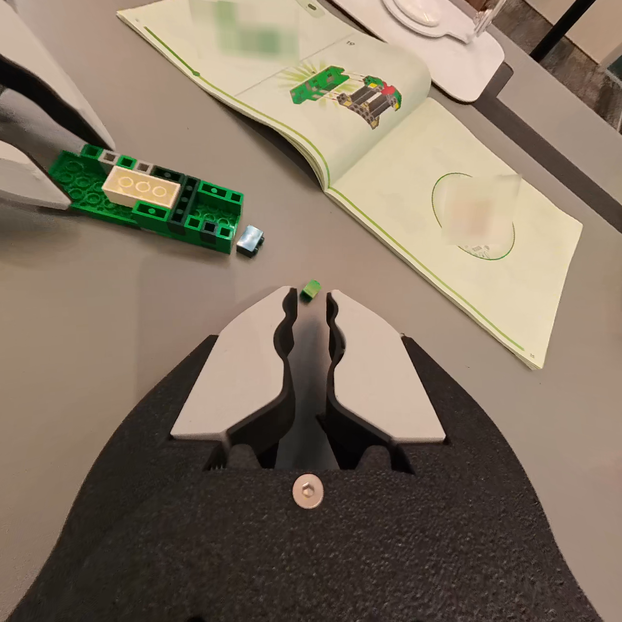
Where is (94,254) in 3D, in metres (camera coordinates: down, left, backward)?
(-0.029, 0.112, -0.134)

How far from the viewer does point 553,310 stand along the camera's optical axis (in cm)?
21.1

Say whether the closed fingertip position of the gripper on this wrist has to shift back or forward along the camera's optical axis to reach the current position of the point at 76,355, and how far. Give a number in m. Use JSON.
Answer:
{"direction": "back", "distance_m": 0.024}

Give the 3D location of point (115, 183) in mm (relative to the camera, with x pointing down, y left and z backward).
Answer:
(-66, 100, -134)

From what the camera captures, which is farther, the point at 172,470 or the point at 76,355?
the point at 76,355

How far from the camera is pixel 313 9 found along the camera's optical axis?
24.8 centimetres

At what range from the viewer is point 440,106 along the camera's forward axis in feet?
0.836

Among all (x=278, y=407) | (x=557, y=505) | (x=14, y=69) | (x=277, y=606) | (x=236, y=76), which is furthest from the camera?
(x=236, y=76)

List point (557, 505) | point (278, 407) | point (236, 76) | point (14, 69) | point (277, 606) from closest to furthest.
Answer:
point (277, 606)
point (278, 407)
point (14, 69)
point (557, 505)
point (236, 76)

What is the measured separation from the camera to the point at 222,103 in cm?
18.7

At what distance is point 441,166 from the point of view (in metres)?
0.229

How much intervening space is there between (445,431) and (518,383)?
0.541ft

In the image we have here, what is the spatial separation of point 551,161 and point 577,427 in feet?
0.905

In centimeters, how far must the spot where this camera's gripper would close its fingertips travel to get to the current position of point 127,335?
9.4

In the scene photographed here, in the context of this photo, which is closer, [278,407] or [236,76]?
[278,407]

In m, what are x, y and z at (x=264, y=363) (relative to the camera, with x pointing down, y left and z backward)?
(0.017, 0.015, -0.083)

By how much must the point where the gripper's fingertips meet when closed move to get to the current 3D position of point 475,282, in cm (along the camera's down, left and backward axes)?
(-1.2, -12.5, -5.5)

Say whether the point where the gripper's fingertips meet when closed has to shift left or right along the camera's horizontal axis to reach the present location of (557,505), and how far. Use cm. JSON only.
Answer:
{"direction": "right", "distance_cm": 15.2}

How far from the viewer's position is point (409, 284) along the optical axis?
0.183m

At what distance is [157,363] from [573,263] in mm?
344

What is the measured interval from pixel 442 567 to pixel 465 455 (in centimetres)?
2.4

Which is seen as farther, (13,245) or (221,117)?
(221,117)

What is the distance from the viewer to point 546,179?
0.887 ft

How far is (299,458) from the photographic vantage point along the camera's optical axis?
132 mm

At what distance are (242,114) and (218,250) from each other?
114mm

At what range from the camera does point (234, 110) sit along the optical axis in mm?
188
